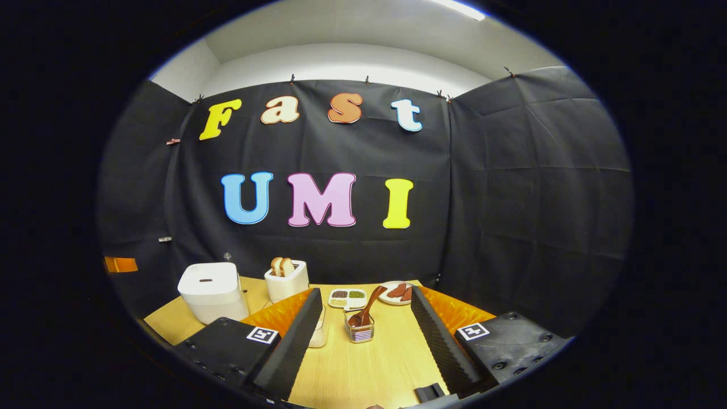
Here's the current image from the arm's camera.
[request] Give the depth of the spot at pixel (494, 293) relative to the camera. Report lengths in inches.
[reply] 26.4 inches
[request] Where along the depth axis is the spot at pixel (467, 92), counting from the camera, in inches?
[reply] 35.8 inches
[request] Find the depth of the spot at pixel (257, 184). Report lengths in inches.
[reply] 32.3 inches
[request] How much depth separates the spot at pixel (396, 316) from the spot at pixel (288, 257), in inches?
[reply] 13.0 inches
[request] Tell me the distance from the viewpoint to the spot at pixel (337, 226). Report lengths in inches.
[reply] 36.4 inches
